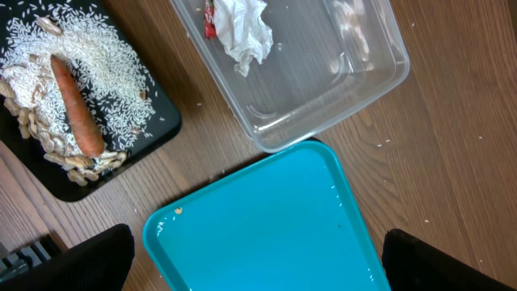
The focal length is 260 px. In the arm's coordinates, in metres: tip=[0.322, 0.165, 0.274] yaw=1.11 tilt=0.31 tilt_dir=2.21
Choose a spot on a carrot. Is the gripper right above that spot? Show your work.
Carrot: pixel (85, 129)
Where the gripper would land: (229, 135)
Offset right in the image ≈ -0.173 m
Offset up in the image ≈ 0.012 m
Image right, in the arm's axes = (cos(yaw), sin(yaw)) = (cos(1.11), sin(1.11)) = (0.445, 0.896)
Image up, in the arm's axes = (-sin(yaw), cos(yaw)) = (-0.896, 0.445)
Move = offset right * image right + offset up * image up = -0.173 * (0.445, 0.896) + 0.012 * (-0.896, 0.445) = (-0.088, -0.150) m
Goal = tip + move = (0.322, 0.165) + (-0.088, -0.150) = (0.234, 0.015) m
Distance to move = sqrt((-0.088)^2 + (-0.150)^2) = 0.174 m
Lined up (within 0.02 m)? 0.174 >= 0.02, so no
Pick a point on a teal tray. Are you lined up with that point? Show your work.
Teal tray: pixel (266, 233)
Where the gripper would land: (229, 135)
Offset right in the image ≈ 0.055 m
Offset up in the image ≈ -0.150 m
Image right, in the arm's axes = (cos(yaw), sin(yaw)) = (cos(1.11), sin(1.11)) = (0.445, 0.896)
Image up, in the arm's axes = (-sin(yaw), cos(yaw)) = (-0.896, 0.445)
Move = offset right * image right + offset up * image up = 0.055 * (0.445, 0.896) + (-0.150) * (-0.896, 0.445) = (0.159, -0.017) m
Goal = tip + move = (0.322, 0.165) + (0.159, -0.017) = (0.481, 0.148) m
Distance to move = sqrt(0.159^2 + (-0.017)^2) = 0.160 m
Lined up (within 0.02 m)? 0.160 >= 0.02, so no
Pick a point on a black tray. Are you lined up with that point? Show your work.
Black tray: pixel (69, 192)
Where the gripper would land: (229, 135)
Offset right in the image ≈ -0.209 m
Offset up in the image ≈ -0.072 m
Image right, in the arm's axes = (cos(yaw), sin(yaw)) = (cos(1.11), sin(1.11)) = (0.445, 0.896)
Image up, in the arm's axes = (-sin(yaw), cos(yaw)) = (-0.896, 0.445)
Move = offset right * image right + offset up * image up = -0.209 * (0.445, 0.896) + (-0.072) * (-0.896, 0.445) = (-0.028, -0.219) m
Goal = tip + move = (0.322, 0.165) + (-0.028, -0.219) = (0.294, -0.054) m
Distance to move = sqrt((-0.028)^2 + (-0.219)^2) = 0.221 m
Lined up (within 0.02 m)? 0.221 >= 0.02, so no
